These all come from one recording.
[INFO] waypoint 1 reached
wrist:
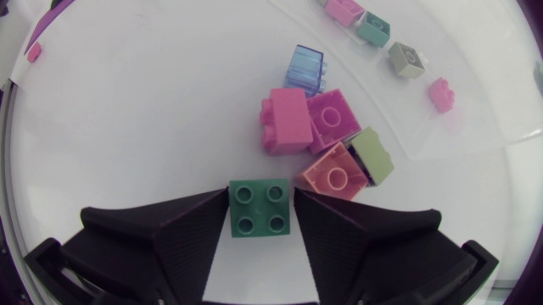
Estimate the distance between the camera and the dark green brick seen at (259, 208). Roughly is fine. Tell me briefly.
Around 10 centimeters.
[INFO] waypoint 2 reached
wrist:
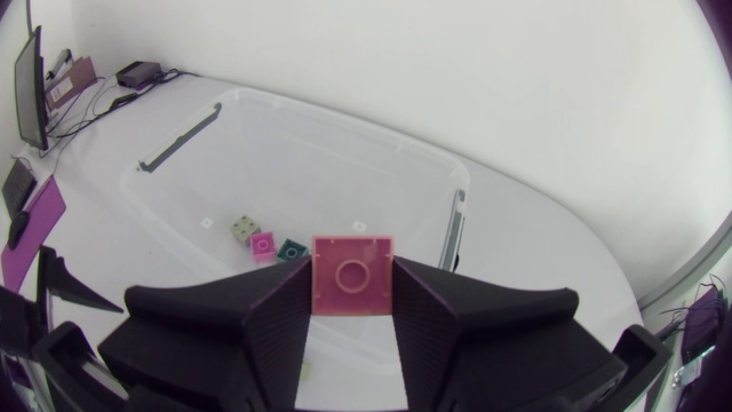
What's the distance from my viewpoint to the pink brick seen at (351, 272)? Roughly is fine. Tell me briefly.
Approximately 9 centimeters.
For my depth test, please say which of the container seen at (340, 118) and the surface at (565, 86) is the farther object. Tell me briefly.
The surface at (565, 86), by depth.
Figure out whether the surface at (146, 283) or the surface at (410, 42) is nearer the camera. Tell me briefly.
The surface at (146, 283) is nearer the lens.
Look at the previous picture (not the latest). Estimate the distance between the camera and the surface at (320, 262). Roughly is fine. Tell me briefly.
8 centimeters or so.
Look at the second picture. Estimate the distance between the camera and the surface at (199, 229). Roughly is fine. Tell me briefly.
I'd estimate 34 centimeters.
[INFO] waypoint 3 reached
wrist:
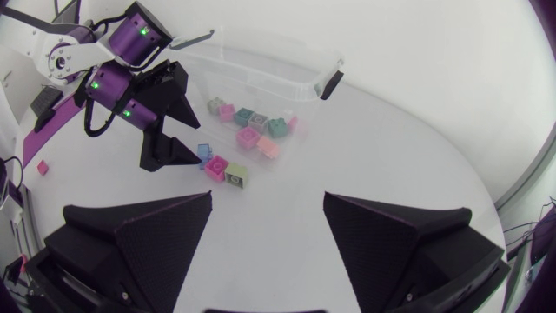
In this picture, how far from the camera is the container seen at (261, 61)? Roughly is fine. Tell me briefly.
38 centimeters, roughly.
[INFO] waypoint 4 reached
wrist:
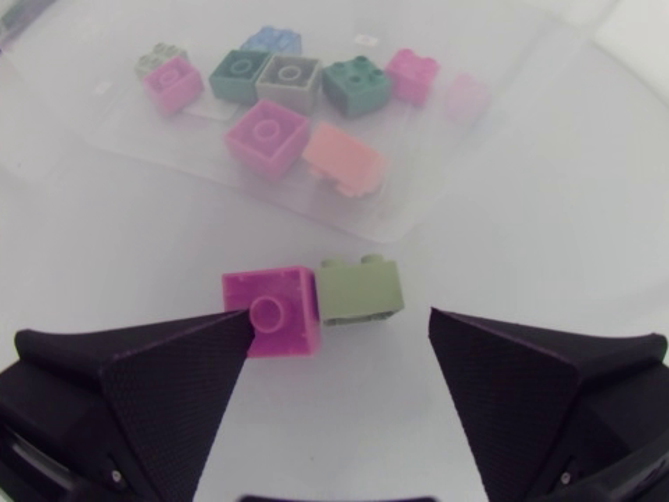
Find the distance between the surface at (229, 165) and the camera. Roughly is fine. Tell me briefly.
About 17 centimeters.
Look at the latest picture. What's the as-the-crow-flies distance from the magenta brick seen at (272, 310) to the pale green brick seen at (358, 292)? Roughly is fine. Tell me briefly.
Somewhere around 3 centimeters.
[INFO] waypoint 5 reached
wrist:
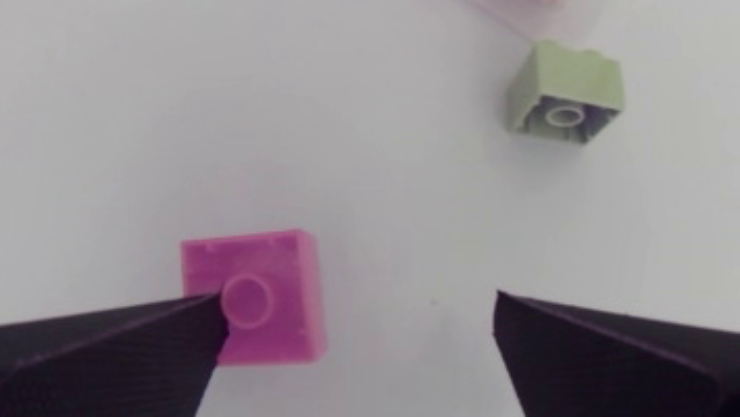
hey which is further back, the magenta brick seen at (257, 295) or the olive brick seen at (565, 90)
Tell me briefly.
The olive brick is deeper.
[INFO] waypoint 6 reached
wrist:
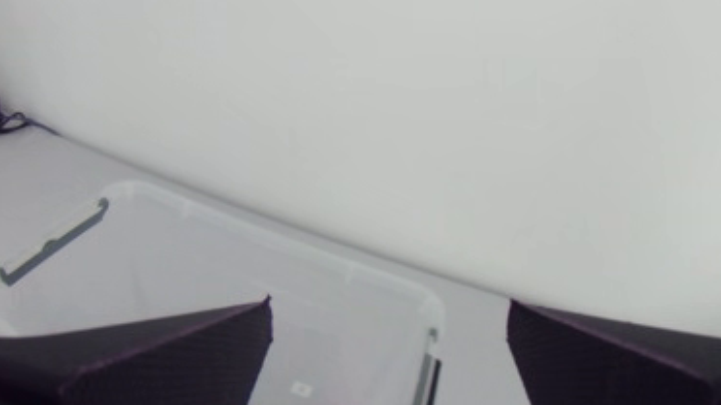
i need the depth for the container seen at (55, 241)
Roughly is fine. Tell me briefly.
I'd estimate 27 centimeters.
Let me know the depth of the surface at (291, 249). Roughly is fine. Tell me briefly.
Around 32 centimeters.
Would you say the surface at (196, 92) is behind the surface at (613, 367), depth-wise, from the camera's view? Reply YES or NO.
YES
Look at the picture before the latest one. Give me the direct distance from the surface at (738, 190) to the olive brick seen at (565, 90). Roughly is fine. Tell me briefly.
The distance is about 11 centimeters.
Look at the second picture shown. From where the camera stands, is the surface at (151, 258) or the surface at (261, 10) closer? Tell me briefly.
It looks like the surface at (151, 258) is nearer.
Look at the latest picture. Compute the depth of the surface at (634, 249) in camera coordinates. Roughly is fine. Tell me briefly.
It's about 54 centimeters away.
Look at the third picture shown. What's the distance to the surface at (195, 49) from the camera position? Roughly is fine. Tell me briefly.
I'd say 35 centimeters.
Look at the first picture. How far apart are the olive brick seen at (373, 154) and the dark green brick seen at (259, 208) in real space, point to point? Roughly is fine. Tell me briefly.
approx 7 centimeters
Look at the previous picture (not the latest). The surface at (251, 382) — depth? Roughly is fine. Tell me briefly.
Looks like 14 centimeters.
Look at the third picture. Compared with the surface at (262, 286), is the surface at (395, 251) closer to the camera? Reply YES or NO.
YES
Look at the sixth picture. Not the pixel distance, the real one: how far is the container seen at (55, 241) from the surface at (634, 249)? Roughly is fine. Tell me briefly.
That's roughly 67 centimeters.
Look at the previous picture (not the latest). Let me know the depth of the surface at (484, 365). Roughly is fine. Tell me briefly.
Depth: 14 centimeters.
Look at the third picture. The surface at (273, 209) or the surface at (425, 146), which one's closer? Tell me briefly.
It's the surface at (273, 209).
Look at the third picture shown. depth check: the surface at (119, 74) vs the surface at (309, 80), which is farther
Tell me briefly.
The farther one is the surface at (309, 80).
